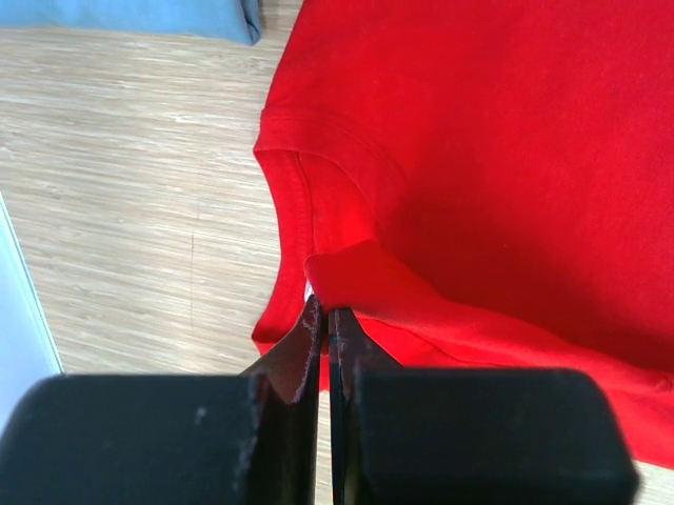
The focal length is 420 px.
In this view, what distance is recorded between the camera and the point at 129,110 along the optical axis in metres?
0.28

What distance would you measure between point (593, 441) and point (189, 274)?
32.9 centimetres

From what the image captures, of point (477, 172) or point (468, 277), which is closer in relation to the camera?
point (477, 172)

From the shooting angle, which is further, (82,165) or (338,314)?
(82,165)

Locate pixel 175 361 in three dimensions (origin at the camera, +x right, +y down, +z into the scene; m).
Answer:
(-0.152, 0.100, 0.384)

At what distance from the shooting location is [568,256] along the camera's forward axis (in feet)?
0.78

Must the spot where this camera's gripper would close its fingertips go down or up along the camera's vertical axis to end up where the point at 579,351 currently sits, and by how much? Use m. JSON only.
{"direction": "down", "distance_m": 0.043}

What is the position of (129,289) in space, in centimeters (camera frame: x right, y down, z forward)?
(-18.1, 3.0, 35.7)

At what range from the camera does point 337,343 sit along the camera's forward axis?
0.10 meters

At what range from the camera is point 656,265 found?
0.751ft

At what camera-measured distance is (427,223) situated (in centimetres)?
25.3

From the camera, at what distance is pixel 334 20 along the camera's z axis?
0.708 ft

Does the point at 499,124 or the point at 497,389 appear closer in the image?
the point at 497,389

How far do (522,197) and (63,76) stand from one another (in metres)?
0.31

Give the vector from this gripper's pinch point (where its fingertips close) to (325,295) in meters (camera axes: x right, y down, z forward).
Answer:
(-0.001, -0.004, -0.001)

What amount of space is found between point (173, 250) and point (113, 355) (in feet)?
0.53

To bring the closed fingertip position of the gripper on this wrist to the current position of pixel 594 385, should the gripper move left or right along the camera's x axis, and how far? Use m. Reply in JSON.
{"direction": "right", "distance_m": 0.025}

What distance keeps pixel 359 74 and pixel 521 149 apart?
9.7 cm

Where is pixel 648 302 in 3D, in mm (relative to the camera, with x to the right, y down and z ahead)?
(181, 28, 239)

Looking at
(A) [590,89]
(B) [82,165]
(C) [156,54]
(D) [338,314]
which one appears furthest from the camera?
(B) [82,165]

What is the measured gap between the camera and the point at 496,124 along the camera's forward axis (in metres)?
0.22

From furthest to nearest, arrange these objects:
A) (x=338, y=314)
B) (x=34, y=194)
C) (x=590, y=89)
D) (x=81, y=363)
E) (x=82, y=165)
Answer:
(x=81, y=363), (x=34, y=194), (x=82, y=165), (x=590, y=89), (x=338, y=314)

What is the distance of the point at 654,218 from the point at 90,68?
0.35 m

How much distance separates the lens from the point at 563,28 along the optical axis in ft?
0.63

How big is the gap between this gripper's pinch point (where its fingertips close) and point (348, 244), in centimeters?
12.7

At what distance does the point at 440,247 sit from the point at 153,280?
23.6 cm

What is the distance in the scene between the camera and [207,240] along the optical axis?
0.31m
